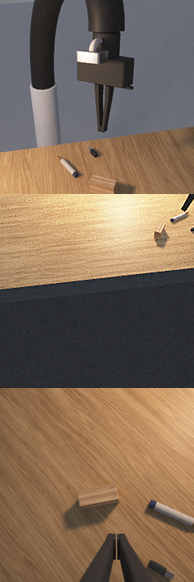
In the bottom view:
Operator: Looking at this photo, is the plug @ x=160, y=569 or the surface at x=64, y=449 farther from where the picture was taken?
Robot: the surface at x=64, y=449
Operator: How far is the block @ x=98, y=496 from where the picture was taken?
Robot: 0.265 metres
Operator: So how far away from us is the marker @ x=175, y=514 in this picture?
Robot: 0.259 metres
Operator: For this image, determine the depth of the surface at x=184, y=461.
Robot: 0.286 metres
Operator: please estimate depth for the surface at x=60, y=443
Robot: 0.332 metres
Operator: Now find how far the block @ x=98, y=496 is from the marker @ x=175, y=514.
Robot: 0.115 metres
Operator: How far back from the lens is the surface at x=74, y=495?
Robot: 0.307 metres
